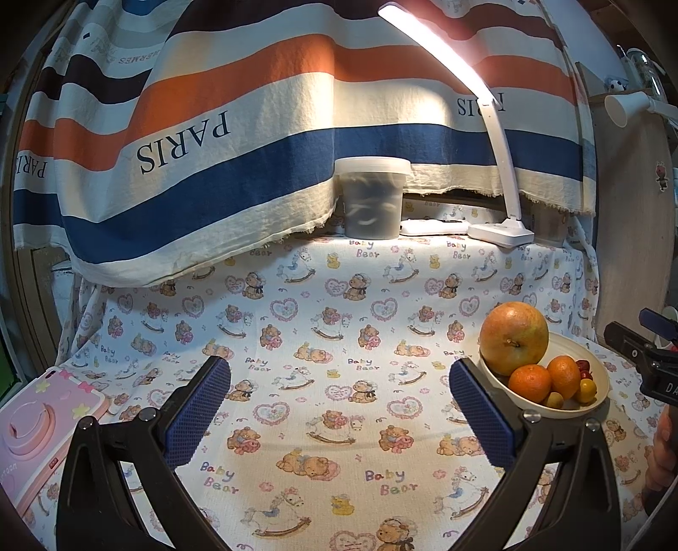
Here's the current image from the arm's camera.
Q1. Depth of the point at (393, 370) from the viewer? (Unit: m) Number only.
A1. 0.297

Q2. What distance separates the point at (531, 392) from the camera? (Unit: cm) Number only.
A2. 18.4

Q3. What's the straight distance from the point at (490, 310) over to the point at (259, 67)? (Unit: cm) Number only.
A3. 46.7

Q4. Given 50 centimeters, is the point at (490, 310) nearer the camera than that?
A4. Yes.

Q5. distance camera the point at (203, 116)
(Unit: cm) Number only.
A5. 23.3

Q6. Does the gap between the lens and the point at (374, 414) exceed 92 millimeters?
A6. Yes.

